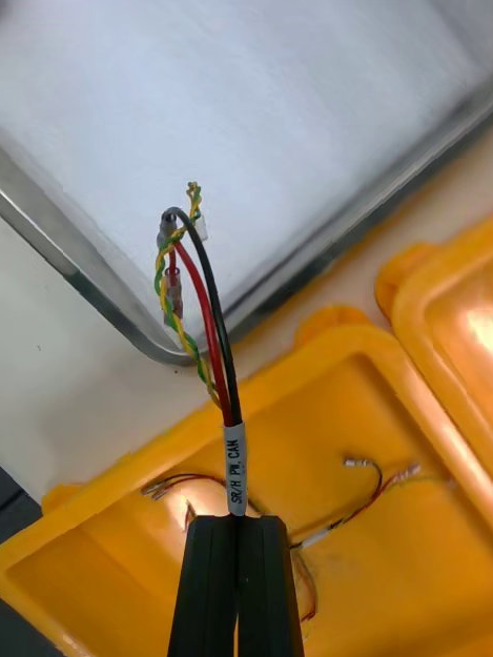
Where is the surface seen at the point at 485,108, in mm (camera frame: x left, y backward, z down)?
(-115, -200, -106)

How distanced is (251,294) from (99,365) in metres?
0.12

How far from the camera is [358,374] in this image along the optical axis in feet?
0.90

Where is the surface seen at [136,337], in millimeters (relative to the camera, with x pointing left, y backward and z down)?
(67, -249, 6)

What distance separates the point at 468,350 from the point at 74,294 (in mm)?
260

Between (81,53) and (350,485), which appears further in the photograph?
(350,485)

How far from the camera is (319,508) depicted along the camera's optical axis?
30.9 cm

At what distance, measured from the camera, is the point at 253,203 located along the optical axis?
24.2 cm

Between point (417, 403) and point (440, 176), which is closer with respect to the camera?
point (417, 403)

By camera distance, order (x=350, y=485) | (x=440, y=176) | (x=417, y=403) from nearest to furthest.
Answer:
(x=417, y=403) → (x=440, y=176) → (x=350, y=485)

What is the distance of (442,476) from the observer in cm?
29.5

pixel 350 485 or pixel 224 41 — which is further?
pixel 350 485

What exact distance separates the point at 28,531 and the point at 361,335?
23.5 centimetres

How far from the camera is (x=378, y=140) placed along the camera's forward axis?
0.23 m

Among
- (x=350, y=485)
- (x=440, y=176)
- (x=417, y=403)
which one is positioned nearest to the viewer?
(x=417, y=403)

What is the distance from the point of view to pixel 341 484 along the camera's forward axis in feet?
0.99

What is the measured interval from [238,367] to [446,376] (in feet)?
0.43

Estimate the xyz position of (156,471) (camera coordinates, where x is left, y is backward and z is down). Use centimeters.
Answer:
(5.1, -23.3, 8.1)

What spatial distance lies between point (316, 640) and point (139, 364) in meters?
0.28

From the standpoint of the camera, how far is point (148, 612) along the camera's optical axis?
34.2cm

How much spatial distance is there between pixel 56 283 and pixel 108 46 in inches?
5.65

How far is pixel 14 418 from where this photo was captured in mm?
309

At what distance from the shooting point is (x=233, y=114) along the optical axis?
22.8 cm
